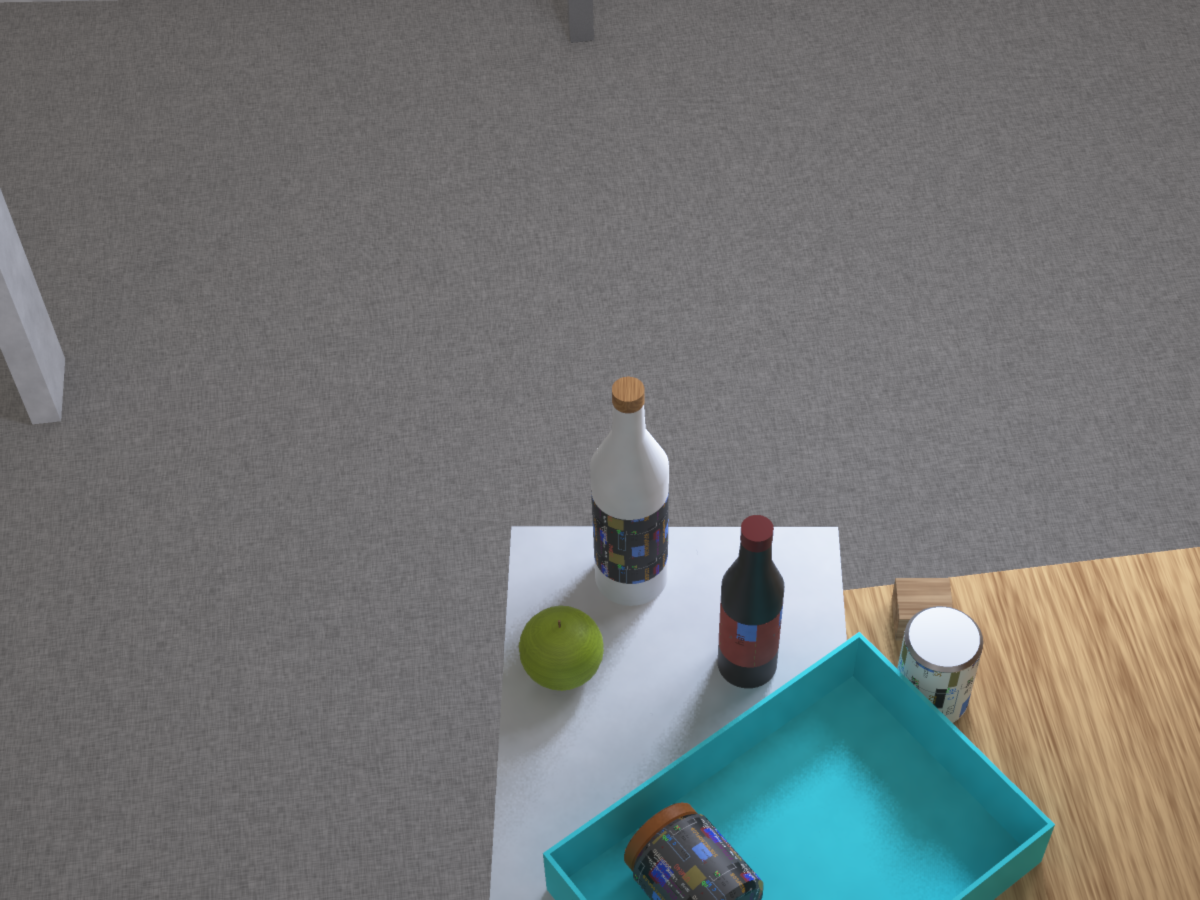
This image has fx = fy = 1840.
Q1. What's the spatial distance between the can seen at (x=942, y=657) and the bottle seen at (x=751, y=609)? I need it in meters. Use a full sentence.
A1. A straight line from the can seen at (x=942, y=657) to the bottle seen at (x=751, y=609) would be 0.18 metres long.

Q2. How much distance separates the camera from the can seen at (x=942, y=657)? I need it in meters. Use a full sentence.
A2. The distance between the camera and the can seen at (x=942, y=657) comes out to 1.73 metres.

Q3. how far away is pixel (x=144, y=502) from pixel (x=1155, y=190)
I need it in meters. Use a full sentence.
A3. As the crow flies, pixel (x=1155, y=190) to pixel (x=144, y=502) is 1.95 metres.

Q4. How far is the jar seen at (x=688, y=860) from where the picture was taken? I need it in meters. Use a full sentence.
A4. From the viewpoint of this photo, the jar seen at (x=688, y=860) is 1.63 metres away.

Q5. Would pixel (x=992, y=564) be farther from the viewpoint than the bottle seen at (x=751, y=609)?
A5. Yes

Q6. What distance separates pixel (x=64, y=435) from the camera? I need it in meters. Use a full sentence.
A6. The distance between the lens and pixel (x=64, y=435) is 3.19 metres.

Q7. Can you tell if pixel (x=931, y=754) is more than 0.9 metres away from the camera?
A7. Yes

